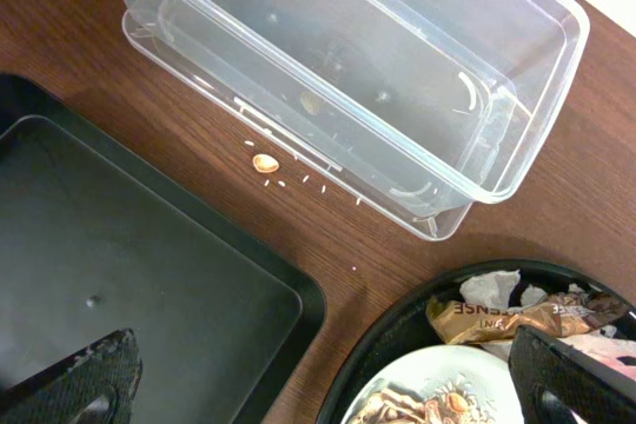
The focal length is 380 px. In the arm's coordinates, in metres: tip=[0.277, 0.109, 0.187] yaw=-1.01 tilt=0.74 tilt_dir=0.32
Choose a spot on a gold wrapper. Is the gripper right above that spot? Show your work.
Gold wrapper: at (464, 323)
Going straight down, the gripper lands at: (270, 325)
Gap right in the image ≈ 0.137 m
Gap up in the image ≈ 0.004 m
Image right, in the arm's axes = (cos(yaw), sin(yaw)) = (cos(-1.01), sin(-1.01)) = (0.532, -0.847)
Image up, in the arm's axes = (-sin(yaw), cos(yaw)) = (0.847, 0.532)
Move = gap right × image right + gap up × image up = 0.137 × (0.532, -0.847) + 0.004 × (0.847, 0.532) = (0.076, -0.114) m
New position = tip + move = (0.277, 0.109) + (0.076, -0.114) = (0.353, -0.005) m
Distance to move = √(0.076² + (-0.114)²) = 0.137 m
Lined up (within 0.02 m)? 0.137 ≥ 0.02, so no
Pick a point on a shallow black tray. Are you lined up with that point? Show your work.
Shallow black tray: at (402, 333)
Going straight down, the gripper lands at: (270, 325)
Gap right in the image ≈ 0.103 m
Gap up in the image ≈ -0.006 m
Image right, in the arm's axes = (cos(yaw), sin(yaw)) = (cos(-1.01), sin(-1.01)) = (0.532, -0.847)
Image up, in the arm's axes = (-sin(yaw), cos(yaw)) = (0.847, 0.532)
Move = gap right × image right + gap up × image up = 0.103 × (0.532, -0.847) + (-0.006) × (0.847, 0.532) = (0.050, -0.090) m
New position = tip + move = (0.277, 0.109) + (0.050, -0.090) = (0.327, 0.019) m
Distance to move = √(0.050² + (-0.090)²) = 0.103 m
Lined up (within 0.02 m)? 0.103 ≥ 0.02, so no
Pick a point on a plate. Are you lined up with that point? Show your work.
Plate: at (438, 370)
Going straight down, the gripper lands at: (270, 325)
Gap right in the image ≈ 0.127 m
Gap up in the image ≈ -0.031 m
Image right, in the arm's axes = (cos(yaw), sin(yaw)) = (cos(-1.01), sin(-1.01)) = (0.532, -0.847)
Image up, in the arm's axes = (-sin(yaw), cos(yaw)) = (0.847, 0.532)
Move = gap right × image right + gap up × image up = 0.127 × (0.532, -0.847) + (-0.031) × (0.847, 0.532) = (0.041, -0.124) m
New position = tip + move = (0.277, 0.109) + (0.041, -0.124) = (0.318, -0.015) m
Distance to move = √(0.041² + (-0.124)²) = 0.131 m
Lined up (within 0.02 m)? 0.131 ≥ 0.02, so no
